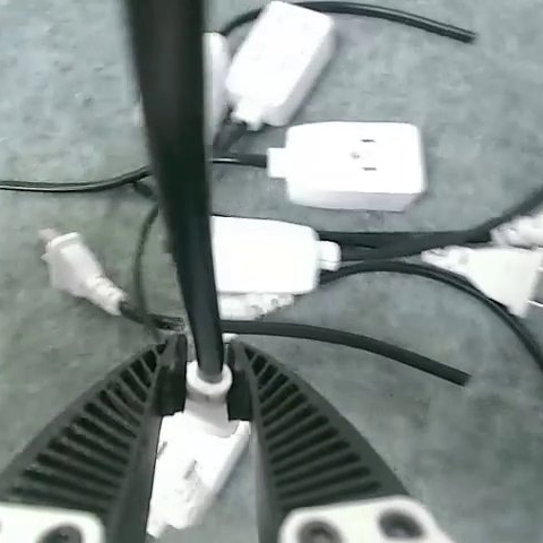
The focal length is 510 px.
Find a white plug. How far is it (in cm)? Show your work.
Location: (335, 164)
Edge pixels: (268, 166), (424, 166)
Apparent size = 424 - 268 = 156 px
Actual size ≈ 5.9 cm
Depth = focal length * actual size / apparent size = 510 * 5.9 / 156 = 19.3 cm
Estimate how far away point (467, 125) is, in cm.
21.7
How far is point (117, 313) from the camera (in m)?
0.192
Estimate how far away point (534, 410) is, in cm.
18.0
